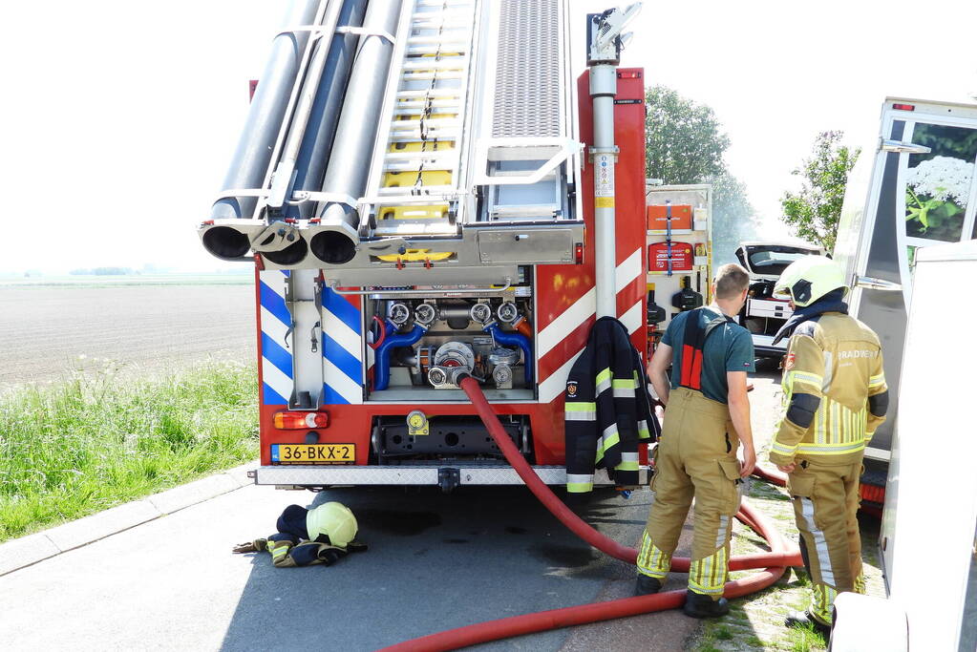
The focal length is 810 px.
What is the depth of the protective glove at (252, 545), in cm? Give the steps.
Endpoints: (232, 550), (267, 544)
Real span ≈ 22.5 cm
Span in pixels = √((267 - 232)² + (550 - 544)²) = 36 px
Depth = focal length × real span / span in pixels = 810 × 22.5 / 36 = 506.2 cm
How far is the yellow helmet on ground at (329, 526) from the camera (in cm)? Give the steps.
Endpoints: (305, 524), (358, 524)
Real span ≈ 31.9 cm
Span in pixels = 358 - 305 = 53 px
Depth = focal length × real span / span in pixels = 810 × 31.9 / 53 = 487.5 cm
